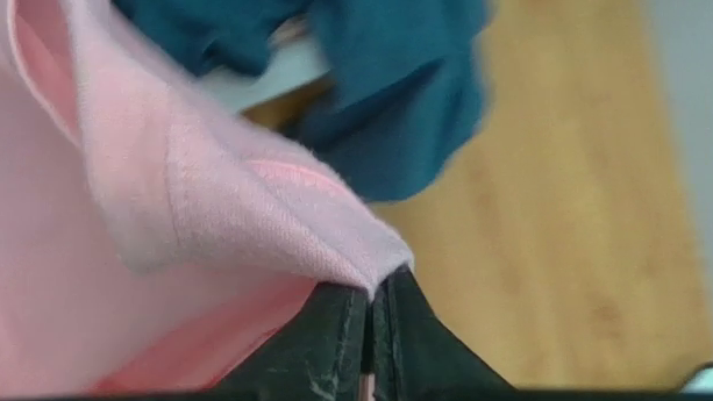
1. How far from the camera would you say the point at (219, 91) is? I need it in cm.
30.6 cm
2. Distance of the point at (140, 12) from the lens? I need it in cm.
32.3 cm
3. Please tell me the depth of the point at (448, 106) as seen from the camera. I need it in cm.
35.9 cm
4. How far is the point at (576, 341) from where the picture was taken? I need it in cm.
56.2 cm
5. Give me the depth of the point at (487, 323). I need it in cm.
51.4 cm
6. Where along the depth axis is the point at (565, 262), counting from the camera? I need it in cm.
57.1 cm
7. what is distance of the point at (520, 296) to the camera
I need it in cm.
53.7 cm
